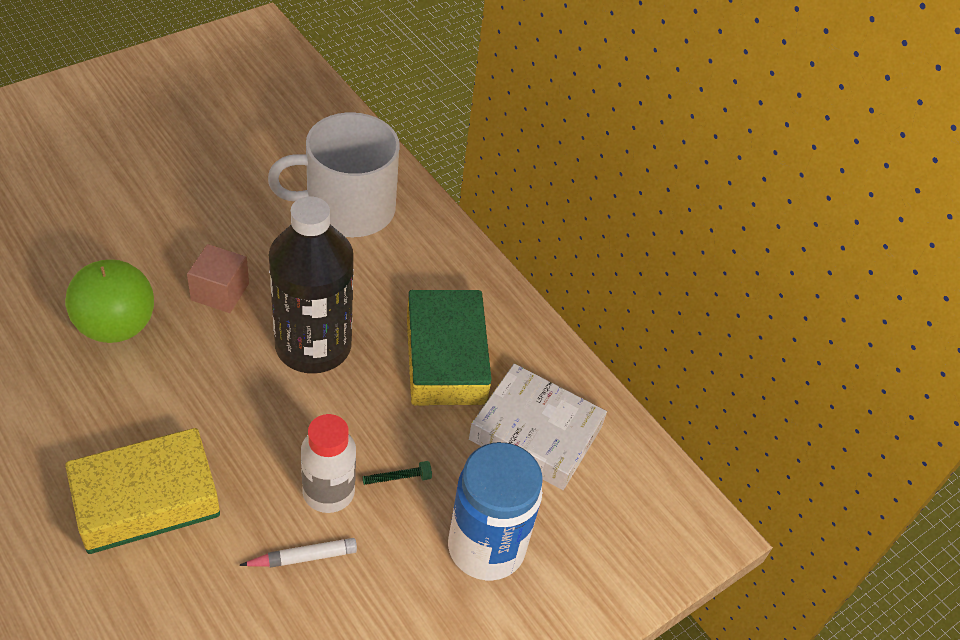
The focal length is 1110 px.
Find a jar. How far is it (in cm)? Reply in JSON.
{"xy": [495, 510], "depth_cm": 77.3}
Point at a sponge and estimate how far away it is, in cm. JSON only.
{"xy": [142, 490], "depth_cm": 83.8}
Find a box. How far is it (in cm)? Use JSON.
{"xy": [539, 423], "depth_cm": 92.3}
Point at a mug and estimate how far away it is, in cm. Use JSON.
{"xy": [353, 154], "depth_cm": 109.6}
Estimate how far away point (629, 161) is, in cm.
139.9
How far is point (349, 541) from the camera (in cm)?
85.4
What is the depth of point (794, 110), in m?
1.14
